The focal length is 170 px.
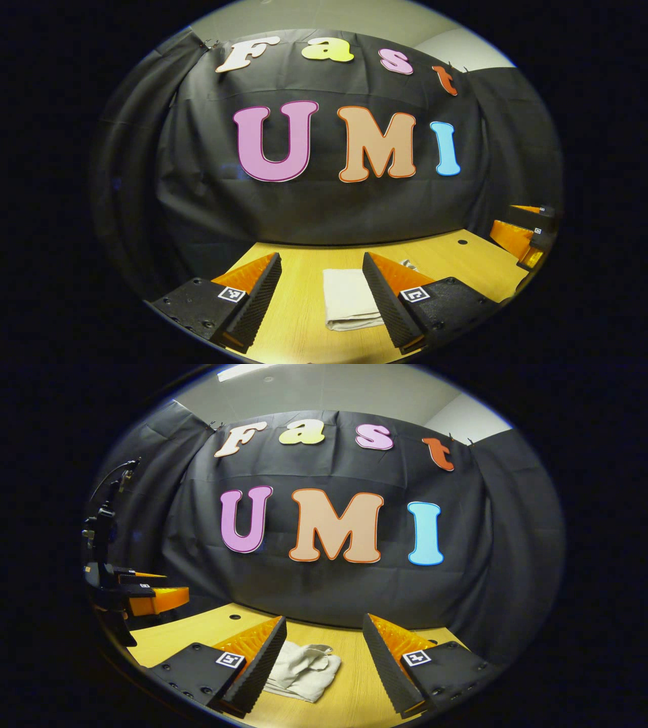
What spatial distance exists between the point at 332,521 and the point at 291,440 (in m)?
0.495

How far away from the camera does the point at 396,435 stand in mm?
530

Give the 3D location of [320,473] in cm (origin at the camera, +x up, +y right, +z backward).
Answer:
(34.3, -1.6, -58.4)

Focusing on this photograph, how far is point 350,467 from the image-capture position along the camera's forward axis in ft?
1.849

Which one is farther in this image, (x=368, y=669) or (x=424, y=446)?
(x=424, y=446)

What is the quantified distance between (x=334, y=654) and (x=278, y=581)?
414 millimetres

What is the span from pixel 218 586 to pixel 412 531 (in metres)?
0.994

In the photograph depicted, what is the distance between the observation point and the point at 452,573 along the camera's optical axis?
0.546 m

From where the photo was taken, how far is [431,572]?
22.16 inches

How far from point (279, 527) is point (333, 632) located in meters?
0.569

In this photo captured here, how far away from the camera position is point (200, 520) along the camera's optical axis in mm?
650

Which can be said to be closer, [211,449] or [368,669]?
[368,669]

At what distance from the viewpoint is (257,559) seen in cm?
66.7

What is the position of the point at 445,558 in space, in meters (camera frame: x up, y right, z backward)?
(-0.043, 0.508, -0.555)

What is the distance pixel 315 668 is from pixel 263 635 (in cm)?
39.7

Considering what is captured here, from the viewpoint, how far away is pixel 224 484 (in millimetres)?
629

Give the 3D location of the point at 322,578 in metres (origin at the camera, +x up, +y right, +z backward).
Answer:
(-0.127, -0.010, -0.641)

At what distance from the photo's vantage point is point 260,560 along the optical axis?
0.667 m

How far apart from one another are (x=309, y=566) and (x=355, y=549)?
0.654ft

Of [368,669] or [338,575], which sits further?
[338,575]

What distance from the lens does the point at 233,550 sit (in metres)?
0.663
